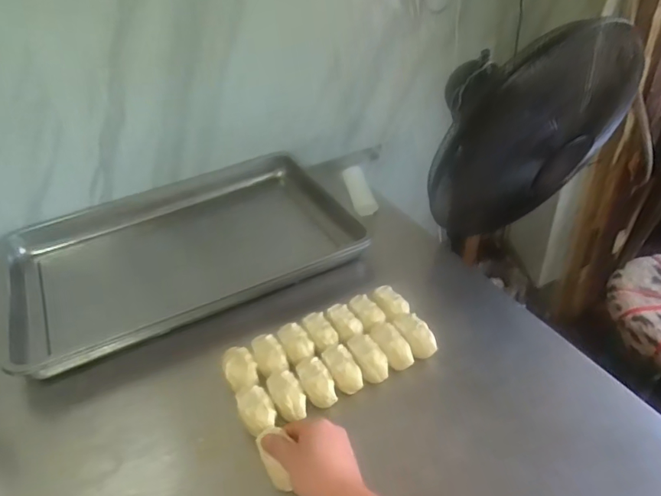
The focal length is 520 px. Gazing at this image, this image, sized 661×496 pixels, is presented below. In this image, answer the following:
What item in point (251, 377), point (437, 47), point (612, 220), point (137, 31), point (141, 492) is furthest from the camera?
point (612, 220)

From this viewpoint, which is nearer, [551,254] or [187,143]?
[187,143]

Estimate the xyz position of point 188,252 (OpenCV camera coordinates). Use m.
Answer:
(-0.323, 0.010, 1.178)

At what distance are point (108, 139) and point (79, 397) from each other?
489 millimetres

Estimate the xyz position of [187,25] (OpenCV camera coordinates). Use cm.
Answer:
(-25.9, -40.3, 93.7)

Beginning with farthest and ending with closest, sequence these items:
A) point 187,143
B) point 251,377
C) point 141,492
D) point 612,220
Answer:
point 612,220, point 187,143, point 251,377, point 141,492

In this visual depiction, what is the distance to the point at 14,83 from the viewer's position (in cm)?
85.9

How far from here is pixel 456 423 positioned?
25.88 inches

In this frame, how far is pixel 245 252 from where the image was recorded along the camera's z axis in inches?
48.03

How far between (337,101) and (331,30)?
151 mm

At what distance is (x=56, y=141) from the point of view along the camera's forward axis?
3.075ft

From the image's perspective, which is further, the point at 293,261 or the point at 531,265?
the point at 531,265

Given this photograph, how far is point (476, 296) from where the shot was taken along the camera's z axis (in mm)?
833

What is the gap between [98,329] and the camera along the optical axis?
1.10m

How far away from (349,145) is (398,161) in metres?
0.15

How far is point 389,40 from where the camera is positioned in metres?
1.14

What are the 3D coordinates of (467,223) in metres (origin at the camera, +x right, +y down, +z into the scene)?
(0.268, -0.049, 1.009)

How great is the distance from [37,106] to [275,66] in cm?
44.4

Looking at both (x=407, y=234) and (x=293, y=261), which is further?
(x=293, y=261)

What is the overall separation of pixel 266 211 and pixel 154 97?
355 mm

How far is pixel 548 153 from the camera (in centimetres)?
85.6

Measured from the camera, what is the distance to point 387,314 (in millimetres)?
783

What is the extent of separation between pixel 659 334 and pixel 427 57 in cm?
74.7
